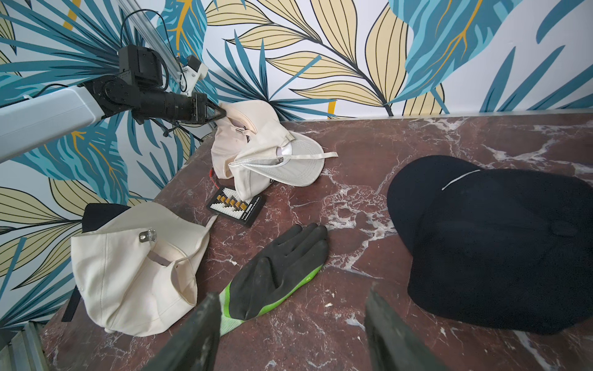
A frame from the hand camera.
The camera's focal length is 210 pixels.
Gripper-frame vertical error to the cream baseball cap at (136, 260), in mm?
187 millimetres down
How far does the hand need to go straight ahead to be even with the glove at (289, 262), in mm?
~188 millimetres
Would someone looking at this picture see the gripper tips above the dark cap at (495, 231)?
no
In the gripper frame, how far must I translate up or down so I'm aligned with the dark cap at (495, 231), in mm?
32 millimetres down
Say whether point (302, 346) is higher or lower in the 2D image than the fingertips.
lower
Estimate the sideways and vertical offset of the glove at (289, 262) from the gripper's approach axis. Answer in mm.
6 millimetres left, then 172 millimetres down
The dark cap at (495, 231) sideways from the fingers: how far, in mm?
183 millimetres right
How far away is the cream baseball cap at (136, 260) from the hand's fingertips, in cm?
~38.6 centimetres
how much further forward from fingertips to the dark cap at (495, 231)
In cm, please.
~8.8 centimetres
